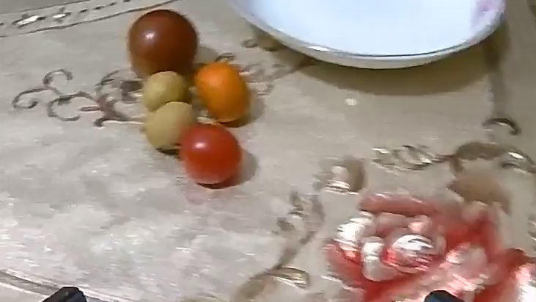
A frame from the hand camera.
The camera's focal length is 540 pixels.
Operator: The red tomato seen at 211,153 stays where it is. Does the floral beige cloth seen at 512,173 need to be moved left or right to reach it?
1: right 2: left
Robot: 2
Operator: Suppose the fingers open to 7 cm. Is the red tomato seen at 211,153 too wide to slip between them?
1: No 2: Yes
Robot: 1
